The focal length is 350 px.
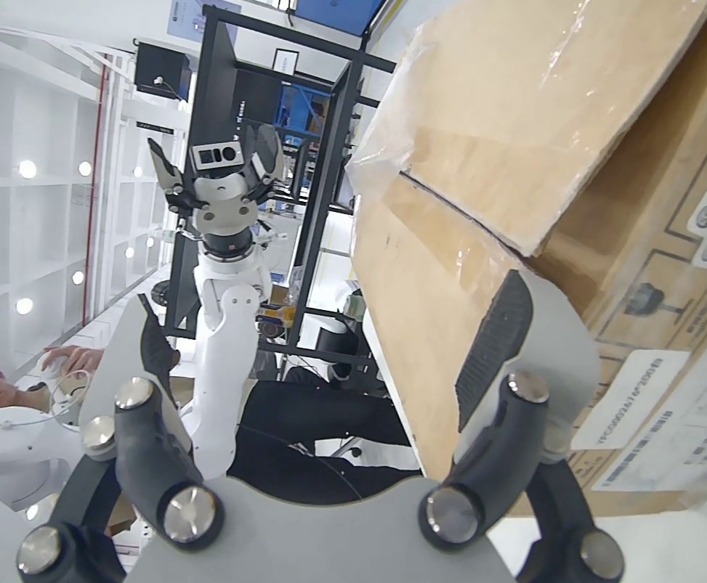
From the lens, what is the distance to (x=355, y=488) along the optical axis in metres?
0.957

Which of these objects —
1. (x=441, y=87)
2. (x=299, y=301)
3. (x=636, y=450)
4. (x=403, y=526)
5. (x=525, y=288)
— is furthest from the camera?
(x=299, y=301)

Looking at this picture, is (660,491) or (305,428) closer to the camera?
(660,491)

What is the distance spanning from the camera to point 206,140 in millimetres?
789

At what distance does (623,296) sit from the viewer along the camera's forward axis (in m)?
0.110

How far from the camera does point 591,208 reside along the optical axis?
112 millimetres

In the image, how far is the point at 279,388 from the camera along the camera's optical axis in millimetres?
1046

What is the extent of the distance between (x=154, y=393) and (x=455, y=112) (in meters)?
0.200

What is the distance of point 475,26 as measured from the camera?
7.63 inches

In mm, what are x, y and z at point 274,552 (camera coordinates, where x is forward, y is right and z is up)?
(57, -12, -40)

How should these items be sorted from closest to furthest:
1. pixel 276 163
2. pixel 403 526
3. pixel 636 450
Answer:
pixel 403 526
pixel 636 450
pixel 276 163

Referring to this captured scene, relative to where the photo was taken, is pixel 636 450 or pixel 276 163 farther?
pixel 276 163

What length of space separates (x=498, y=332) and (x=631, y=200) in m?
0.060

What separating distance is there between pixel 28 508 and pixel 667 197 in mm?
646

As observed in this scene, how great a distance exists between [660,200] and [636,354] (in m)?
0.057

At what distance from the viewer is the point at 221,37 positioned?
718 millimetres

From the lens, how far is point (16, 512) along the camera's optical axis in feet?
1.225

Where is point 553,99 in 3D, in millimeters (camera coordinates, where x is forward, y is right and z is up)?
(121, 73, 69)

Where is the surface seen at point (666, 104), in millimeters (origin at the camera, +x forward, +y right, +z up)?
(90, 88, 51)

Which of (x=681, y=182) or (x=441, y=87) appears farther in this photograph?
(x=441, y=87)

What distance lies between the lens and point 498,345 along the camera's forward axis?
86 millimetres

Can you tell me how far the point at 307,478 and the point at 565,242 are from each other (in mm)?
972

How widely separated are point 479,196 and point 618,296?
62 millimetres
